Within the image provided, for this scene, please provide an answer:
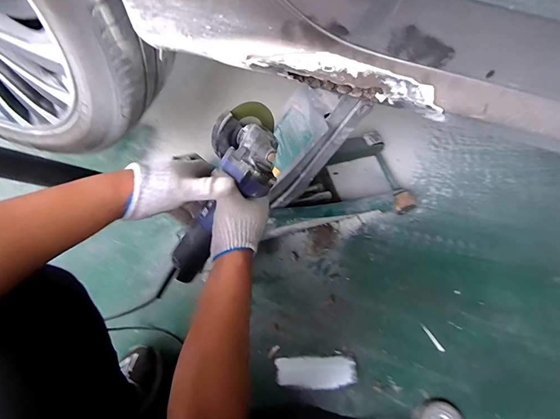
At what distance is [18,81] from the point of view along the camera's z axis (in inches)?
24.58

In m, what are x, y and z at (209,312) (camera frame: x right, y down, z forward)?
(-0.092, 0.136, 0.422)

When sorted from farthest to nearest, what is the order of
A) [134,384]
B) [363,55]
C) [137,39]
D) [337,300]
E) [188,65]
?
[188,65] → [337,300] → [134,384] → [137,39] → [363,55]

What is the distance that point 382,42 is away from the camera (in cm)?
37.6

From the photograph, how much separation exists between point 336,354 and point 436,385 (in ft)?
0.751

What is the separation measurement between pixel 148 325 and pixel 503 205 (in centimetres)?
98.7

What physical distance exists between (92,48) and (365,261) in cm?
71.8

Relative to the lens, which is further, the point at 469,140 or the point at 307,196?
the point at 469,140

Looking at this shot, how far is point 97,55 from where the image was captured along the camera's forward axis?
50.4 centimetres

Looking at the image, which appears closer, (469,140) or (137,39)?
(137,39)

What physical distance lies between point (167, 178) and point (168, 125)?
69.8 cm

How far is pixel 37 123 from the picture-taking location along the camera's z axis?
0.709 metres

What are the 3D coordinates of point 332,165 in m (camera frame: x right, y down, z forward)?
(0.157, -0.131, 0.980)

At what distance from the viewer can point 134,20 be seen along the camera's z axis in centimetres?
43.5

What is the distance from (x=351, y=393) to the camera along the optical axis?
2.269ft

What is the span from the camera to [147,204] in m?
0.407

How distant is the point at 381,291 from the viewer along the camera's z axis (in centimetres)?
81.5

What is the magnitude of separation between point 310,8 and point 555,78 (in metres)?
0.275

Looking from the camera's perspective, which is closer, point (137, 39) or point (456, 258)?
point (137, 39)

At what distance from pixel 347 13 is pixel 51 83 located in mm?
536

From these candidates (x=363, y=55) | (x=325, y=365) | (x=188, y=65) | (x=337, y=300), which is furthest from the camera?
(x=188, y=65)

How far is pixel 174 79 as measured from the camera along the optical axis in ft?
3.229

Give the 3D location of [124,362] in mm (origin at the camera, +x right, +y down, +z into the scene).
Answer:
(-331, 327, 682)
